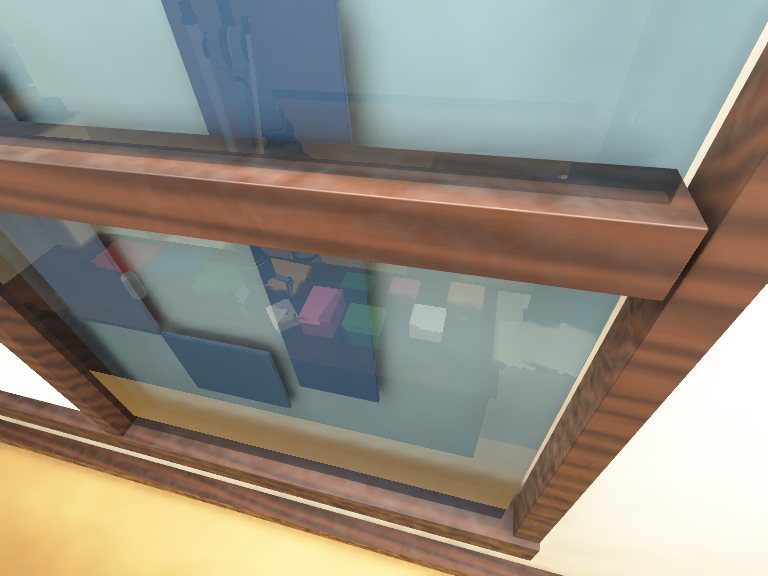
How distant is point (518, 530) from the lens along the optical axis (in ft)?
2.903

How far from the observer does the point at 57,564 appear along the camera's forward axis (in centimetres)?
163.2

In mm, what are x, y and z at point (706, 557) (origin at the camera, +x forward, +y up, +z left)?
(1034, -700, -838)

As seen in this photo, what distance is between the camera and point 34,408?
1.221m

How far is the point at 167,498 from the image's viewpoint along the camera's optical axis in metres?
1.795

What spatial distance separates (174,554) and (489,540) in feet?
4.614

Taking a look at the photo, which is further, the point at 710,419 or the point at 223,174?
the point at 710,419

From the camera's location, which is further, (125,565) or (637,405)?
(125,565)

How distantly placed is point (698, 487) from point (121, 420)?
1.420 m

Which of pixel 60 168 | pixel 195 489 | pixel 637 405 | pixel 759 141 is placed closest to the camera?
pixel 759 141

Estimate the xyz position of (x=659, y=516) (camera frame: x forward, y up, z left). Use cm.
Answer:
(94.0, -54.0, -65.1)

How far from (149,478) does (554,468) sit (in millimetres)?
1818

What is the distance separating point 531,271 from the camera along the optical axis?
369 mm

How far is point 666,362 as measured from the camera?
16.52 inches

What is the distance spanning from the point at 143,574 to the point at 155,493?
314 mm

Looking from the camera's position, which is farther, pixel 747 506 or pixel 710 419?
pixel 747 506

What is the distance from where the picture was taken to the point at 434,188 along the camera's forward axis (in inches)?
14.13

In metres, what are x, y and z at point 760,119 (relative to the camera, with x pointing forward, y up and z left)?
(0.277, 0.117, -0.262)

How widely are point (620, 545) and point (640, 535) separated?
0.113m

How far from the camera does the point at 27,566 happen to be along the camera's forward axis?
1632 mm

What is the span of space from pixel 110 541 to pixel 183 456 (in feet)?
3.383

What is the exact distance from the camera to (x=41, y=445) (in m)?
1.908

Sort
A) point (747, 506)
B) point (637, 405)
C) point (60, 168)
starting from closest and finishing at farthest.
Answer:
point (60, 168), point (637, 405), point (747, 506)
